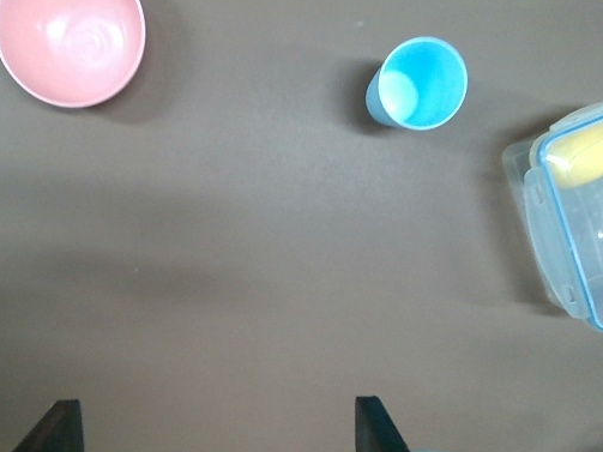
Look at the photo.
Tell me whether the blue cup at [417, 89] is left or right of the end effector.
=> Right
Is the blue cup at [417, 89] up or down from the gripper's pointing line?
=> Up
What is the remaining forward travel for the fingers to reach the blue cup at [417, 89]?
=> 316mm
